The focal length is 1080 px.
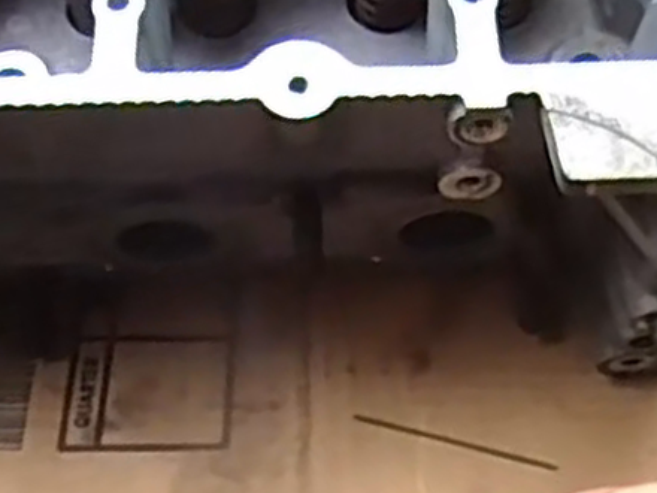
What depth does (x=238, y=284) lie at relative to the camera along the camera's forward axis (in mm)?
401

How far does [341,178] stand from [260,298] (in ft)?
0.225

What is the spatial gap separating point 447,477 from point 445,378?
0.115 ft

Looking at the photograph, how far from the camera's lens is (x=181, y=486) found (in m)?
0.366

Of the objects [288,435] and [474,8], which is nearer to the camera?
[474,8]

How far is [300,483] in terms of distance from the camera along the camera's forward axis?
14.32 inches

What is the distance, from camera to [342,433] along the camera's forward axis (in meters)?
0.373

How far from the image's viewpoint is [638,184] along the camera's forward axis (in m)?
0.269

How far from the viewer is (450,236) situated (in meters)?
0.374

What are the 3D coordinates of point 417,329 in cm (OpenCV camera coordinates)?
(3.2, 3.0, 38.9)

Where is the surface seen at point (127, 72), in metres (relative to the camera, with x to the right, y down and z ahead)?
(-0.052, -0.045, 0.281)

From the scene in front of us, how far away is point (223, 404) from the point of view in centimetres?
38.0

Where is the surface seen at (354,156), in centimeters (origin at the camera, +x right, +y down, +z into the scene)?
(0.8, -2.6, 30.8)

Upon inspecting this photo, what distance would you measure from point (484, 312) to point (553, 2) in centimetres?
11.4

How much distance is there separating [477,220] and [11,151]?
0.512 ft

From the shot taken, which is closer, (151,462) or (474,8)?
(474,8)

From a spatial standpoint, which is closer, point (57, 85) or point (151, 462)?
point (57, 85)

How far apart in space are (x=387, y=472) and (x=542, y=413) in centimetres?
5.9

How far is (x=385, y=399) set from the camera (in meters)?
0.379

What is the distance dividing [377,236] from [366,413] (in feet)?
0.201

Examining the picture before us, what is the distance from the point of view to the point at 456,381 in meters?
0.382
